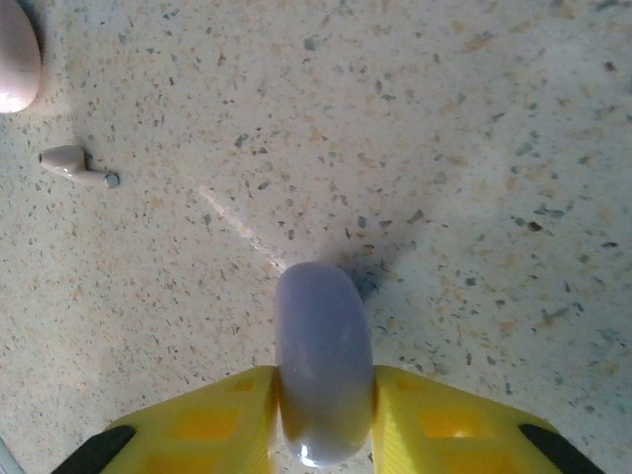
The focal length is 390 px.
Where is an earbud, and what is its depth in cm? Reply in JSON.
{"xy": [74, 164], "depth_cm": 15.7}
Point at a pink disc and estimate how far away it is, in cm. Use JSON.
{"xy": [15, 64], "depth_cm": 15.0}
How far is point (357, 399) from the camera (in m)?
0.081
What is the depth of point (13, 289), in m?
0.225
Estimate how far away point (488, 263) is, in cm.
9.7
